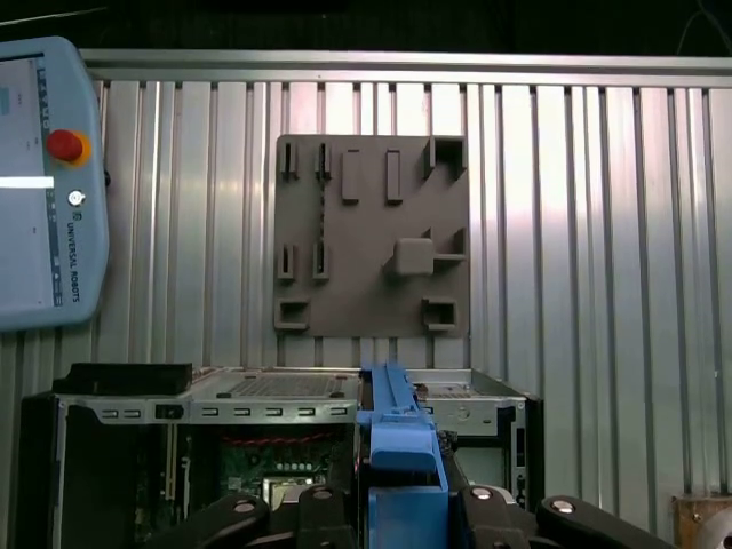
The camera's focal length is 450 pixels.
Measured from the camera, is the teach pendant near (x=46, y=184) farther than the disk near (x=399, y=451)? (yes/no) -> Yes.
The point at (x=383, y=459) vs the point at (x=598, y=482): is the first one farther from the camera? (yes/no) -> No.
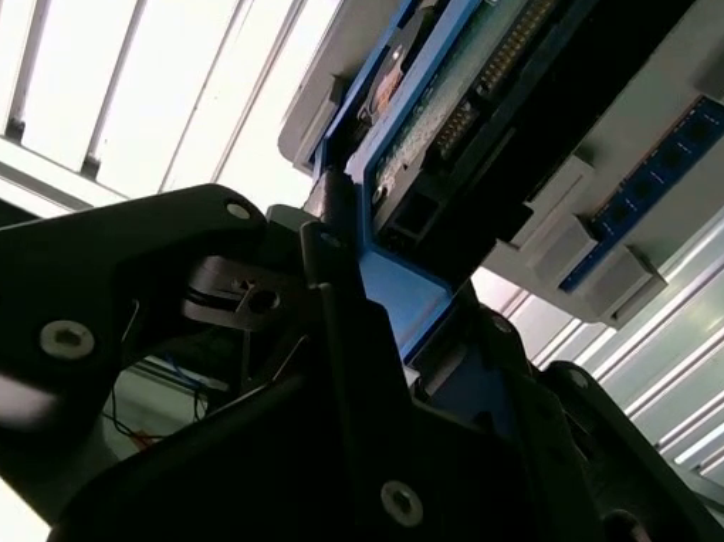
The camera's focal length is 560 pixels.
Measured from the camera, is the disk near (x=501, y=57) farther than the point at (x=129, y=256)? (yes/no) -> Yes.
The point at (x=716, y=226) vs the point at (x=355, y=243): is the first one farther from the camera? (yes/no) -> Yes.
